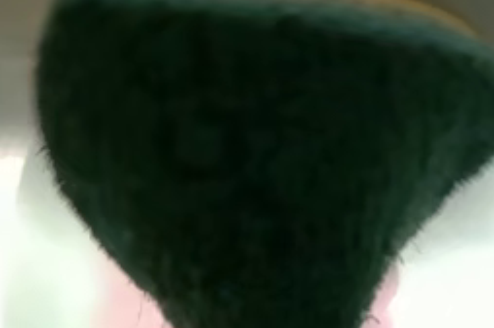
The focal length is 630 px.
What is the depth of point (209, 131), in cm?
6.7
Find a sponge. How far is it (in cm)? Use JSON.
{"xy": [279, 103], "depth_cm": 6.7}
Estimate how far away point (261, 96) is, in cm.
6.7
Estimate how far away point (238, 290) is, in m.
0.068
